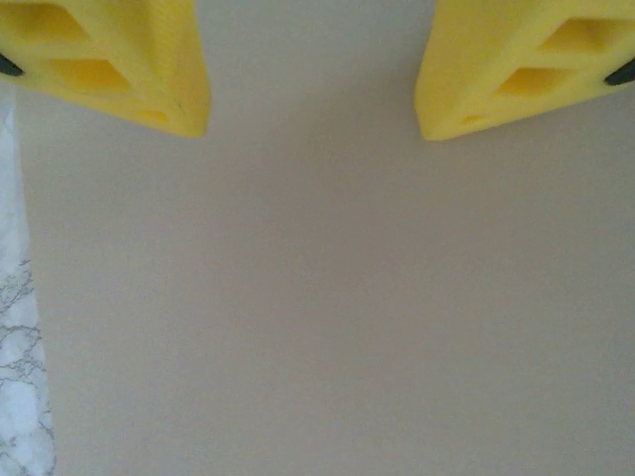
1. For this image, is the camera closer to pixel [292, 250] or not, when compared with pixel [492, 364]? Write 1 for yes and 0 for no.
0
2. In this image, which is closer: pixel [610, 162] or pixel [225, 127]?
pixel [610, 162]
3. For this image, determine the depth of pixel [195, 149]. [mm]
122 millimeters
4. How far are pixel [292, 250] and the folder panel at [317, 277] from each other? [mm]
10 millimeters
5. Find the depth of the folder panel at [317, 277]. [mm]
104 millimeters
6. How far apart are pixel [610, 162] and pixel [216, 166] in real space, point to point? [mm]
99 millimeters
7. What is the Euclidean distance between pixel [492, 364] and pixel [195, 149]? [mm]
103 millimeters
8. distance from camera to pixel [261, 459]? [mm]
111 millimeters
